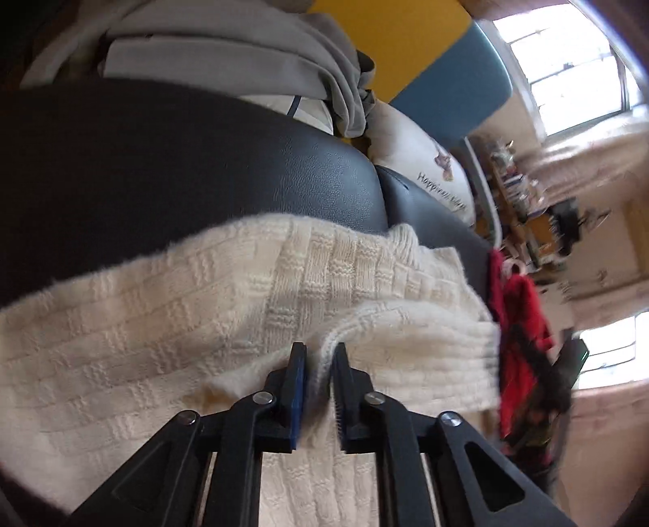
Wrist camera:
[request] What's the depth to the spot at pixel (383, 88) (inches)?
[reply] 22.4 in
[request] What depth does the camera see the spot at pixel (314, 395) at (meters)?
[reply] 0.106 m
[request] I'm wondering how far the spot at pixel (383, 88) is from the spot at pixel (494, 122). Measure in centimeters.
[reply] 86.6 cm
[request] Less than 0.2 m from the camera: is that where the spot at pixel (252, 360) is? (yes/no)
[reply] yes
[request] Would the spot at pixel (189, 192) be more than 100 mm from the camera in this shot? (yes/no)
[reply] yes
